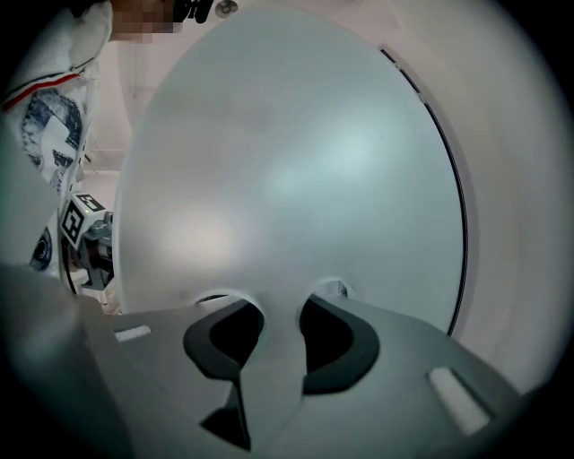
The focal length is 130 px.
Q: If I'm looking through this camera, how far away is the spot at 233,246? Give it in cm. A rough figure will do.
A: About 9 cm.
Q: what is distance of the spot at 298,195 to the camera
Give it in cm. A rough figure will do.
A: About 9 cm.
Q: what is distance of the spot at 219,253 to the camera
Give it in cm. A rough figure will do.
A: About 9 cm.
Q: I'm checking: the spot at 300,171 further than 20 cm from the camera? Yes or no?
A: No.
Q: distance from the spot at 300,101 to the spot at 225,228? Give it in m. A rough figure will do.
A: About 0.12 m.
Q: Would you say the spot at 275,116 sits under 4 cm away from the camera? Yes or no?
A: No.
